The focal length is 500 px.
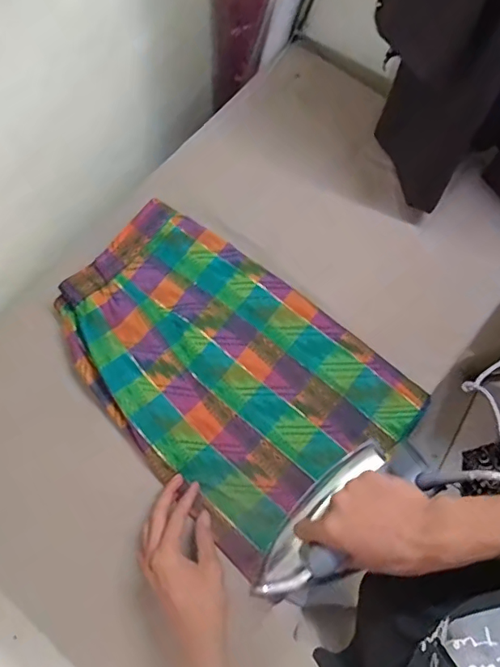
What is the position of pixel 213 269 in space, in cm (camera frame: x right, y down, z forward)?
(-4.5, -8.1, 63.2)

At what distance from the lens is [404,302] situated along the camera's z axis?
0.641 metres

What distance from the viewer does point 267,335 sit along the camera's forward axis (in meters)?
0.613

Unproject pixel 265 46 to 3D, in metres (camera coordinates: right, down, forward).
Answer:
(0.024, -0.432, 0.754)

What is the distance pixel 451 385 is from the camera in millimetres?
1413

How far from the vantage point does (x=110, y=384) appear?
0.573 metres

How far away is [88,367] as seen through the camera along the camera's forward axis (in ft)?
1.920

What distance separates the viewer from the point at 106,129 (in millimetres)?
620

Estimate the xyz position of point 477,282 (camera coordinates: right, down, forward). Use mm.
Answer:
(296, -66, 651)

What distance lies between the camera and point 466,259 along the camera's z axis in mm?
657

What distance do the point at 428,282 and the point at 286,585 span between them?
15.82 inches

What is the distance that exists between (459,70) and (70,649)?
71.3 cm

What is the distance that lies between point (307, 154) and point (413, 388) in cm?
34.2

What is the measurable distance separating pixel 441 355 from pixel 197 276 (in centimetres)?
32.0

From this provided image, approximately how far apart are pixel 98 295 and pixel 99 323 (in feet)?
0.118

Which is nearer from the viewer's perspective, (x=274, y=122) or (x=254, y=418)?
(x=254, y=418)

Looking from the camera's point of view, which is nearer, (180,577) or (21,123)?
(180,577)

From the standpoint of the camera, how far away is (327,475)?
567 millimetres

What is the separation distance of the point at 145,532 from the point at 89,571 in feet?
0.305

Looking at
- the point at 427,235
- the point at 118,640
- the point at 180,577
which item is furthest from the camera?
the point at 427,235

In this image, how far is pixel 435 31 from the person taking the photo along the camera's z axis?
47.9cm

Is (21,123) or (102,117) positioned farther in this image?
(102,117)

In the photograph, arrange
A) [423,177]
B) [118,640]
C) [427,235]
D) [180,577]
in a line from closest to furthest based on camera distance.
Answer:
[180,577] < [118,640] < [423,177] < [427,235]
